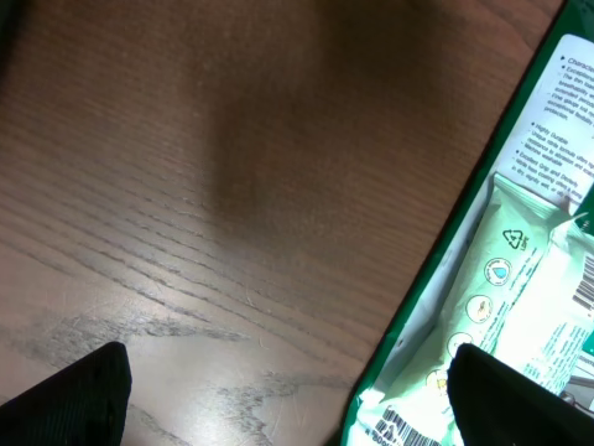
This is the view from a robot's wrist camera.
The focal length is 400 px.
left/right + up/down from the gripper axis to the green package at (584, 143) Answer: Right 0.147 metres, up 0.022 metres.
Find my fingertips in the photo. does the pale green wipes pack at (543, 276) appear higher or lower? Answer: Higher.
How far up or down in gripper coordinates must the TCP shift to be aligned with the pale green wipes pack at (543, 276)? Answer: Down 0.030 metres.
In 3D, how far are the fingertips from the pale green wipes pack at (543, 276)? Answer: 0.149 metres.
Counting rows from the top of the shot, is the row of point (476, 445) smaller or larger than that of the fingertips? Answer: Larger.
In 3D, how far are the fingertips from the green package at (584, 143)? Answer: 0.193 metres.
